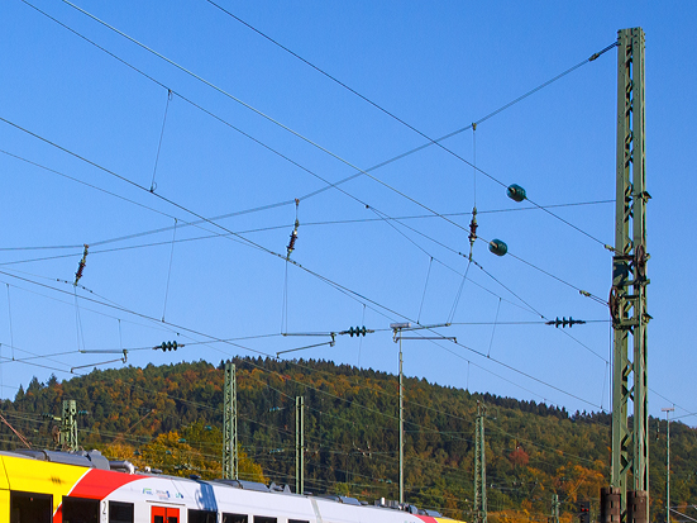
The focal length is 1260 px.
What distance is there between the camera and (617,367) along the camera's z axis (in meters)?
20.4

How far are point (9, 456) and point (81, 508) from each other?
6.18ft

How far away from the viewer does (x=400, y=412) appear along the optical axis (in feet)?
140

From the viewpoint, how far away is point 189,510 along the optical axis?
2265cm

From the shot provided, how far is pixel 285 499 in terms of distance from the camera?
86.6ft

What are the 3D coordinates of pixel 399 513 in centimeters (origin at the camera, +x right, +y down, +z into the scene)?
(131, 655, 3242)

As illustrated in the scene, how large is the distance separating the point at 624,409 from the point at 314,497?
10.0 meters

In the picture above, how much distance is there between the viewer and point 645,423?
66.7 ft

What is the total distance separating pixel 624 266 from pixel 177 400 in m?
53.5

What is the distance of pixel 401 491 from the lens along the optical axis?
138ft

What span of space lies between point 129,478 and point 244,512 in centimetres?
401

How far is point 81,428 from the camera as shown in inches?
2450

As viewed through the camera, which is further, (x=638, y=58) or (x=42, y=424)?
(x=42, y=424)

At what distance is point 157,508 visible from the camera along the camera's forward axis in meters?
21.6

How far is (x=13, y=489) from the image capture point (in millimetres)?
18421

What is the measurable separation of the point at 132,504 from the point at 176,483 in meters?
1.55

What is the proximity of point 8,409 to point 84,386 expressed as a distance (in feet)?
50.7

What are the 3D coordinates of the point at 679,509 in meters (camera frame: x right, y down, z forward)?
(19.79, 14.87, 75.32)

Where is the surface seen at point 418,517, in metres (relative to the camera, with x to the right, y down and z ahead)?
(1.87, 6.87, 33.52)
